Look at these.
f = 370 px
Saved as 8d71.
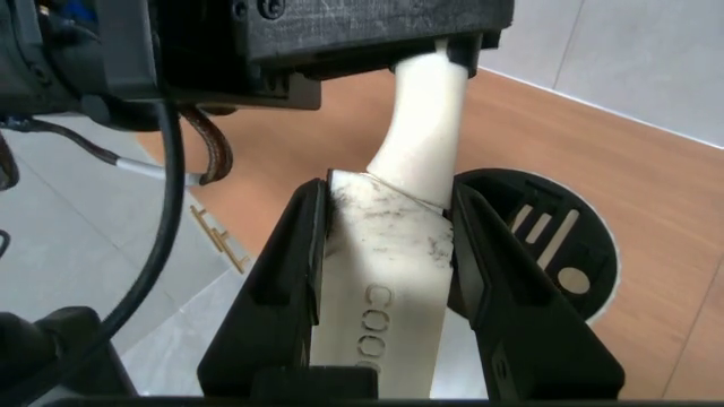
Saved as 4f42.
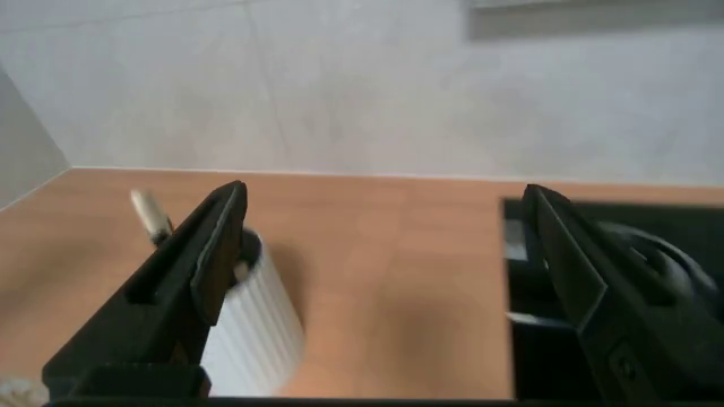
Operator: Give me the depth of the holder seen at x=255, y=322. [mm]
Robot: About 434 millimeters.
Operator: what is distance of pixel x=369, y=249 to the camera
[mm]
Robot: About 685 millimeters.
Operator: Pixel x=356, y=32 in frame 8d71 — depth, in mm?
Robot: About 125 millimeters.
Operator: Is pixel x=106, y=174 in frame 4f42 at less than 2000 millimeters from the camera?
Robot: Yes.
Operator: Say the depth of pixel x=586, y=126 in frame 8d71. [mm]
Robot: About 613 millimeters.
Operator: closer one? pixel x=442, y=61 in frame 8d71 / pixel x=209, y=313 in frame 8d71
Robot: Pixel x=442, y=61 in frame 8d71.
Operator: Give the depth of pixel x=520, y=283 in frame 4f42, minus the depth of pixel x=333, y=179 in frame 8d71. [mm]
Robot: 436 millimeters.
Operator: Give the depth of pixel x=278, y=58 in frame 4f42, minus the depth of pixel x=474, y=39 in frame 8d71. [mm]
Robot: 632 millimeters.
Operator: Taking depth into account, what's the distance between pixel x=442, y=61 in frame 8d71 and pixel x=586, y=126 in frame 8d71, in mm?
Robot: About 597 millimeters.
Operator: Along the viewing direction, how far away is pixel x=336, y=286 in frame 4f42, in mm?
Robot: About 623 millimeters.
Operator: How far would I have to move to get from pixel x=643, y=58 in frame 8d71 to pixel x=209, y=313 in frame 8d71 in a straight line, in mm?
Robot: About 1423 millimeters.
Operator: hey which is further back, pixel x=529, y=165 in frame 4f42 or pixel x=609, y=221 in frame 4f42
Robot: Pixel x=529, y=165 in frame 4f42.
